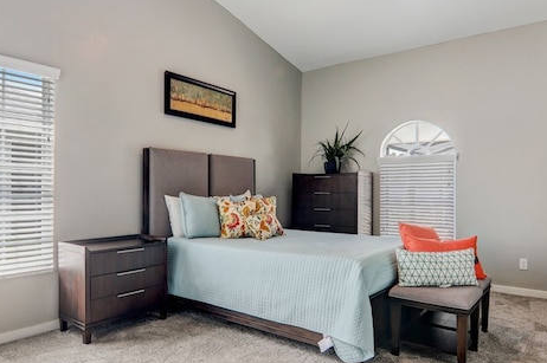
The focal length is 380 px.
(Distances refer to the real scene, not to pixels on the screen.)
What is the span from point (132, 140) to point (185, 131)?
0.69 m

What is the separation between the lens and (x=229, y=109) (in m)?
4.61

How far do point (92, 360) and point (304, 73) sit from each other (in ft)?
15.9

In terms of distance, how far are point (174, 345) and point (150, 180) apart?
1588 millimetres

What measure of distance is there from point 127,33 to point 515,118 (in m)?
4.14

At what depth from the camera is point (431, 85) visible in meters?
4.81

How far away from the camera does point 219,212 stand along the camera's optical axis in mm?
3609

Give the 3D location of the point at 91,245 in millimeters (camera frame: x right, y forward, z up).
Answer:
(-1391, 2836, -489)

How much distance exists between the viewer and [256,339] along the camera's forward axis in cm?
277

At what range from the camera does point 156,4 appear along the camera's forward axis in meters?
3.77

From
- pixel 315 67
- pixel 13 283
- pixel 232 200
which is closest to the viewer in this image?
pixel 13 283

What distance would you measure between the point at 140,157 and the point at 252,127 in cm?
181

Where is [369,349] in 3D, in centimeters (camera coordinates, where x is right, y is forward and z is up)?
(57, 226, -100)

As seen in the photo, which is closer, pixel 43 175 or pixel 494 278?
pixel 43 175

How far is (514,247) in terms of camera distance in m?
4.27

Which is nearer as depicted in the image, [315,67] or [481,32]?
[481,32]

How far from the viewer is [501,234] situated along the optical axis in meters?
4.34

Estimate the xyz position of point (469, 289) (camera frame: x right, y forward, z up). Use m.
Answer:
(1.27, 2.51, -0.70)

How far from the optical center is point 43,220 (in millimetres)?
2869

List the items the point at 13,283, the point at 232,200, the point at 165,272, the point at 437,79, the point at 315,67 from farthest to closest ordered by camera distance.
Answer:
the point at 315,67, the point at 437,79, the point at 232,200, the point at 165,272, the point at 13,283

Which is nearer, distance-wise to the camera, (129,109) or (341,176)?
(129,109)

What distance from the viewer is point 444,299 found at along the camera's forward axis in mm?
2348

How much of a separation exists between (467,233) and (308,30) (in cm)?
311
